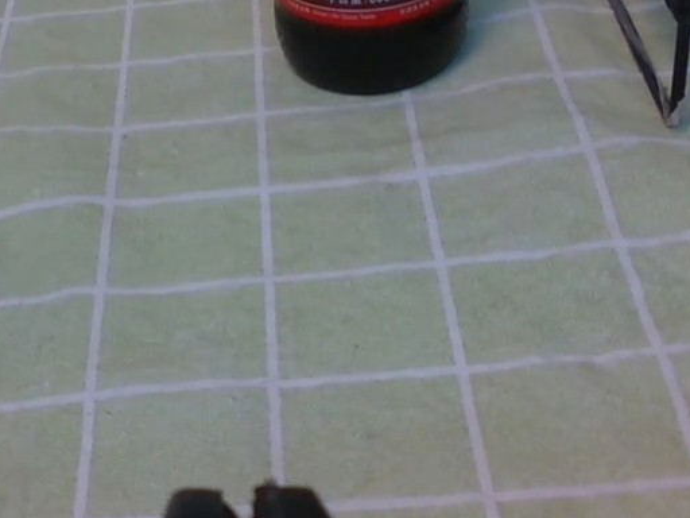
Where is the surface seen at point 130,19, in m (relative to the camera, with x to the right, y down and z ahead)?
(-0.081, -0.090, 0.453)

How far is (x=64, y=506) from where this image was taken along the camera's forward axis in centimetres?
28.6

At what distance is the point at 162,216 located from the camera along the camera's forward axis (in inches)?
14.41

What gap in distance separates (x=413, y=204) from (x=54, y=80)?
5.69 inches

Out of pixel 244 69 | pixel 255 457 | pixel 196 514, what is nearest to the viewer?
pixel 196 514

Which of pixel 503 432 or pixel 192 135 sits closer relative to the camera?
pixel 503 432

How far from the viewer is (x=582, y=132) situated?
38.6 cm

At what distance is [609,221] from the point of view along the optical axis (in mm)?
354

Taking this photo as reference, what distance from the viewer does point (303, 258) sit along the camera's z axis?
0.350 metres

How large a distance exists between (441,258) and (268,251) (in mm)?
49

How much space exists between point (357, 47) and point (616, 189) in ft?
0.306

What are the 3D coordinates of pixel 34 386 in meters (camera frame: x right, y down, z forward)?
(-0.082, 0.034, 0.315)

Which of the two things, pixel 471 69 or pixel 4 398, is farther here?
pixel 471 69

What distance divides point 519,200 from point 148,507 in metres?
0.146

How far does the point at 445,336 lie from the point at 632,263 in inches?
2.27

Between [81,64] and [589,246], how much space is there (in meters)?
0.195

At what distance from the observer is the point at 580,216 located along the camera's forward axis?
35.7cm

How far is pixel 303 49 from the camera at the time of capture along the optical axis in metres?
0.405

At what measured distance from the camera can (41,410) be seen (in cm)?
30.9

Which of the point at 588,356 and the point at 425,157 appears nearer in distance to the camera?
the point at 588,356

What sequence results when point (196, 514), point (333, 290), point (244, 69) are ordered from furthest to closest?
point (244, 69), point (333, 290), point (196, 514)

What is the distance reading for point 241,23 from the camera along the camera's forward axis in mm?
447

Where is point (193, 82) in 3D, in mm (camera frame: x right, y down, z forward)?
(-53, -61, 420)
